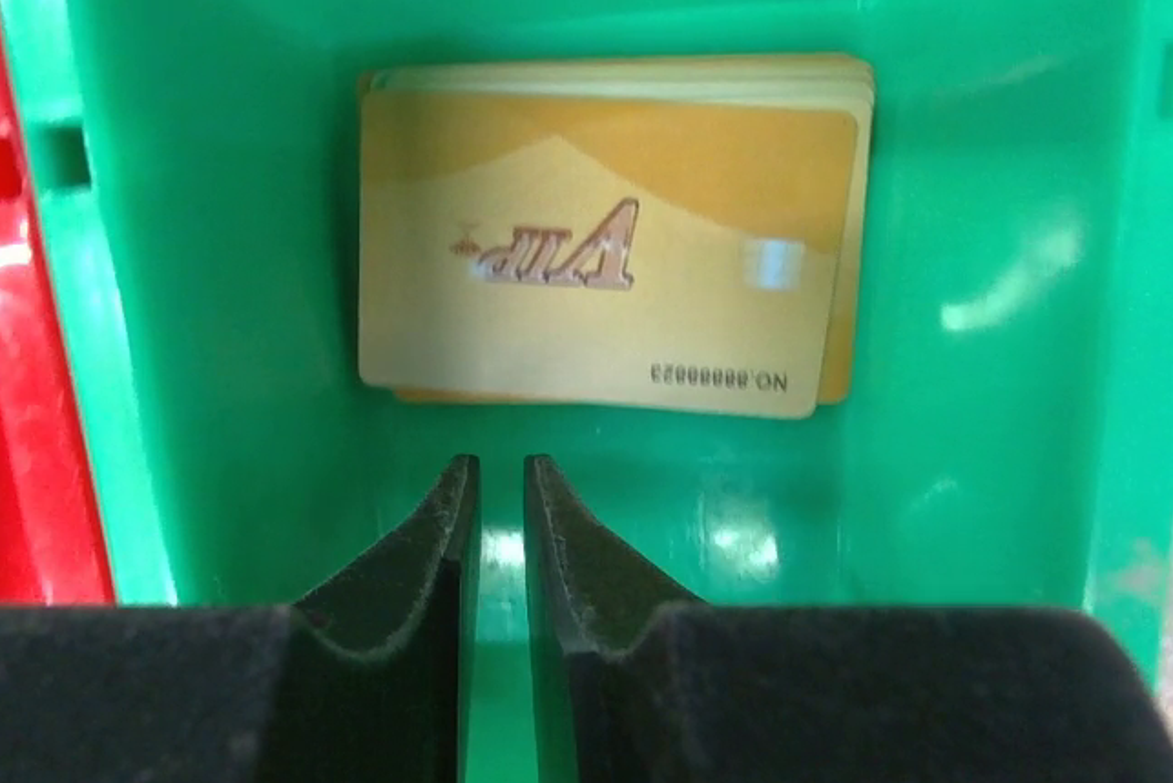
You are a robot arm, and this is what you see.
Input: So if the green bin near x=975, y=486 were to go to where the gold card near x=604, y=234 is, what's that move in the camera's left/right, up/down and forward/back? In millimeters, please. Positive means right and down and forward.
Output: [-49, -41, +29]
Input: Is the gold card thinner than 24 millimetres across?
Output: no
